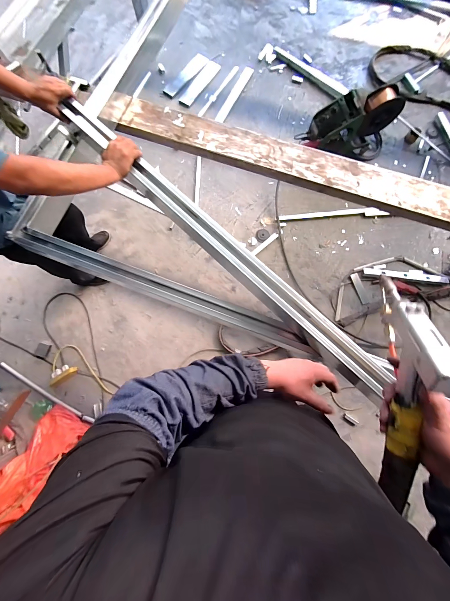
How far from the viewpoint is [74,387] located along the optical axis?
144.6cm

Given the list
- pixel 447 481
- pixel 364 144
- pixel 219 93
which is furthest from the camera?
pixel 219 93

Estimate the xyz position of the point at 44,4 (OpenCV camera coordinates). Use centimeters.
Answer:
(-87.4, -143.3, 119.4)

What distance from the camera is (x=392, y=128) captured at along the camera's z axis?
177.1cm

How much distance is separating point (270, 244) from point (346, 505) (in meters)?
1.493

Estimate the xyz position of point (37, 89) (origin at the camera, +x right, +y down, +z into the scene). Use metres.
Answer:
(-0.593, -0.667, 0.781)

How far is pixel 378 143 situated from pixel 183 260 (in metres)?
1.604

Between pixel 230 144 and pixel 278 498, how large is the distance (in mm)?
1120

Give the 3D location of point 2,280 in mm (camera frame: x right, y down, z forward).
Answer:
(-1436, -127, 1595)

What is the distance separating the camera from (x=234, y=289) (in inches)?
61.52

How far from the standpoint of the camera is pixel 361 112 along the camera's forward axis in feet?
4.707

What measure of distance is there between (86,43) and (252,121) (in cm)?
147.3

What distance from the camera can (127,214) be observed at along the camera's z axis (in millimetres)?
1683

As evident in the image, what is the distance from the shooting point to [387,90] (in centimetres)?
144.8

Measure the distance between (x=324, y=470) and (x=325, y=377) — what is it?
0.714 ft

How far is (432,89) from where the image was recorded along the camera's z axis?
75.11 inches

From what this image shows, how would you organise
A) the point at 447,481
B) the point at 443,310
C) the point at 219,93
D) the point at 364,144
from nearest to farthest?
the point at 447,481 < the point at 443,310 < the point at 364,144 < the point at 219,93

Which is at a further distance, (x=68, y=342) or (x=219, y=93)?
(x=219, y=93)

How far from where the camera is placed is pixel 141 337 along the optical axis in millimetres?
1489

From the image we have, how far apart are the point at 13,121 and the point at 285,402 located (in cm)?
171.6

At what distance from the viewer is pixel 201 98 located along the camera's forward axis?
1867 mm

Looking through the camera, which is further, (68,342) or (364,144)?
(364,144)

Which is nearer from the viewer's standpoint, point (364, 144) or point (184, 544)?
point (184, 544)
